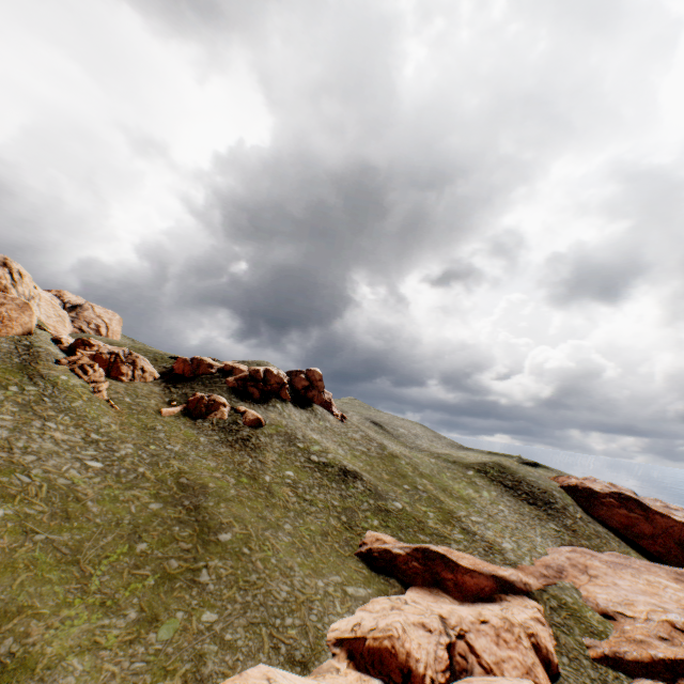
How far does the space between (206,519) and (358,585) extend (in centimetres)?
1453

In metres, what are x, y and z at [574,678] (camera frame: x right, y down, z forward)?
(18.16, 26.26, 26.72)

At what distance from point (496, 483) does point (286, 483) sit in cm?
4086

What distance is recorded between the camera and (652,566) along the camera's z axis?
45094 millimetres

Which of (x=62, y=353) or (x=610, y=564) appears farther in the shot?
(x=62, y=353)

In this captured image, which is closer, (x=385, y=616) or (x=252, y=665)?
(x=252, y=665)

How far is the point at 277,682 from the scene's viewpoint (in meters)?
15.6

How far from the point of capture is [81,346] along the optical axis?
5262cm

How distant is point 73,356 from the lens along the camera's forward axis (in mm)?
48344

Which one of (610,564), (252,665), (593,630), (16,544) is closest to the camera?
(252,665)

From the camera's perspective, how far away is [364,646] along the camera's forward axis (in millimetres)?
22219

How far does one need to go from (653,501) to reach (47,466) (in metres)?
106

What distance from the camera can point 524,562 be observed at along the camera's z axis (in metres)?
39.6

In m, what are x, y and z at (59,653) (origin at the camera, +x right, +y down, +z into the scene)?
(-14.63, 16.13, 17.70)

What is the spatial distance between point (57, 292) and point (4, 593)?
77.5 meters

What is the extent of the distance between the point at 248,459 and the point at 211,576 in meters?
18.6

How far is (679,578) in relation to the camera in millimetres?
43062

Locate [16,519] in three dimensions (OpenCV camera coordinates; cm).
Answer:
(-2263, 1237, 2378)

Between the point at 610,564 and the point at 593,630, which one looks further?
the point at 610,564

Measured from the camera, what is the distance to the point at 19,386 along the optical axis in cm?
3728

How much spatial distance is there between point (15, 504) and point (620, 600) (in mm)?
55920

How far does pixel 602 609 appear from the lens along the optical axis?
34500 millimetres

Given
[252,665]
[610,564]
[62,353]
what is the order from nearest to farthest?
[252,665] < [610,564] < [62,353]
